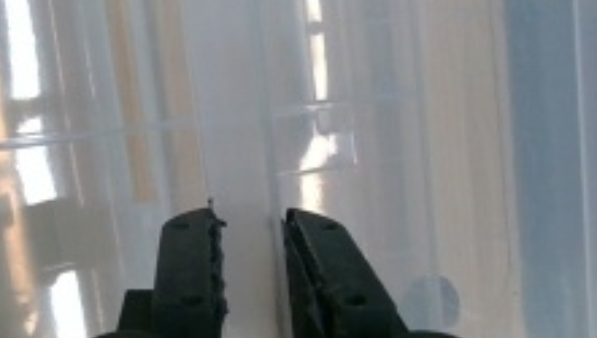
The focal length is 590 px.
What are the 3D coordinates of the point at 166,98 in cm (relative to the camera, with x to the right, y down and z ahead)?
(-6.9, -3.6, 30.2)

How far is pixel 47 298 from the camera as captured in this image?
0.860ft

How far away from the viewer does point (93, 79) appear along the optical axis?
285 mm

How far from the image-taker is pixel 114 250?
0.28 metres

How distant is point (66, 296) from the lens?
267 millimetres

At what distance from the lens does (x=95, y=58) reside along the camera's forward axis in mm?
286

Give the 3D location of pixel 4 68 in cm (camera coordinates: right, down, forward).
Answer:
(-13.8, -4.8, 26.2)

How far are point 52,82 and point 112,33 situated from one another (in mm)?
40

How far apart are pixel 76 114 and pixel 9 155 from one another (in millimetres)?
38

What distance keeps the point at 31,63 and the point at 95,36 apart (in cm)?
3.5

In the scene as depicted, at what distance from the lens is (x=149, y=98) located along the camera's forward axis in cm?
29.8

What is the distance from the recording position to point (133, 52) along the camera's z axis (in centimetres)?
29.6

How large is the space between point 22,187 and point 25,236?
23 mm

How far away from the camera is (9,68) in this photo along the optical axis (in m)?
0.26

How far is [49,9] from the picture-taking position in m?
0.28

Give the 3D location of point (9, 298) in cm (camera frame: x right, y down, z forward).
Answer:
(-13.4, 6.0, 25.3)

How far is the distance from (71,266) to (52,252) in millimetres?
11
